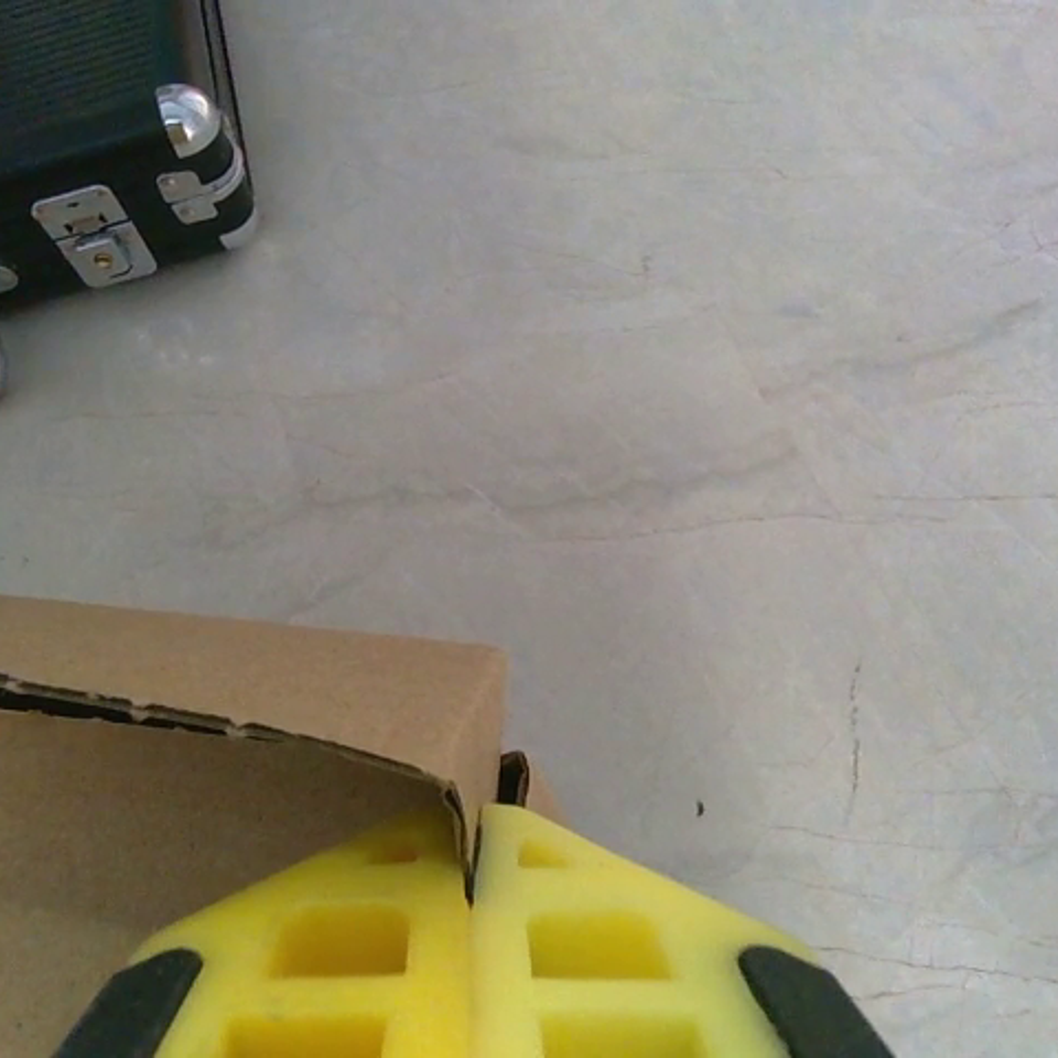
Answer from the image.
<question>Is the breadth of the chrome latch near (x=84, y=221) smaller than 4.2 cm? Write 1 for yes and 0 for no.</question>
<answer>1</answer>
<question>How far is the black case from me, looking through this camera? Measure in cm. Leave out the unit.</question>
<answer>26.9</answer>
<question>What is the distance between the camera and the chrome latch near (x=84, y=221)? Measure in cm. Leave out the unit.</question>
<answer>28.6</answer>
